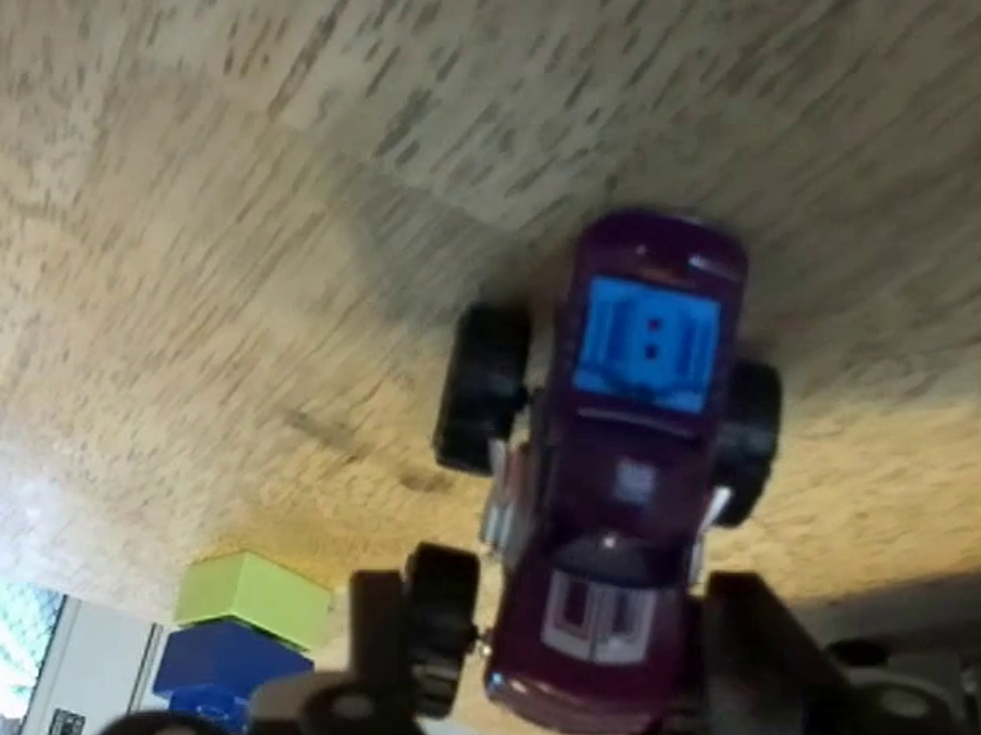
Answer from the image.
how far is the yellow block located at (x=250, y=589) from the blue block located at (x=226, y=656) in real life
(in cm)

~2 centimeters

